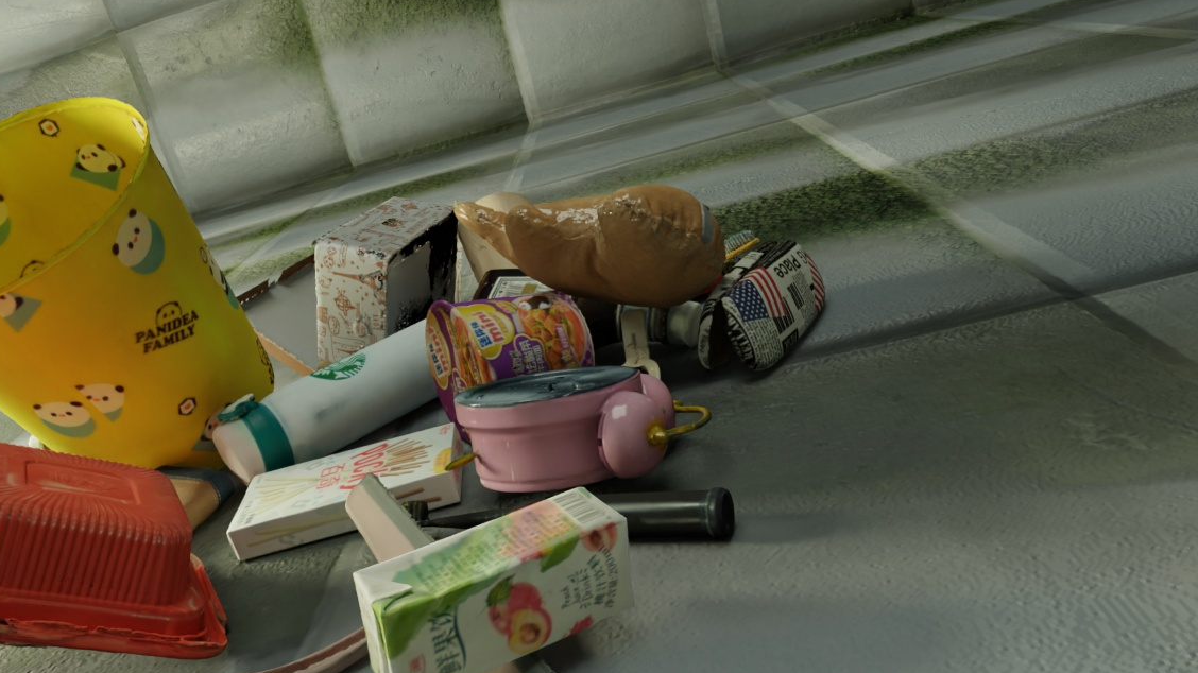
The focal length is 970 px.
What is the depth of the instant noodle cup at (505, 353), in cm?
72.9
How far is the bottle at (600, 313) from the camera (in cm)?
81.5
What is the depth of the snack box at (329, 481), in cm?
67.6
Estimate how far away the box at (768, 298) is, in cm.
73.6
